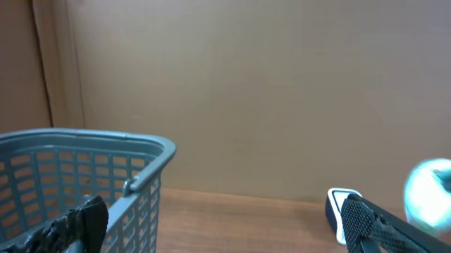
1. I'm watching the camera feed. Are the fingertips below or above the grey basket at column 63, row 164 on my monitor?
Below
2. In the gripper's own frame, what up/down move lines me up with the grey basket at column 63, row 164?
Down 17.2 cm
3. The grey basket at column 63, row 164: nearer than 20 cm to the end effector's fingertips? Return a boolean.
False
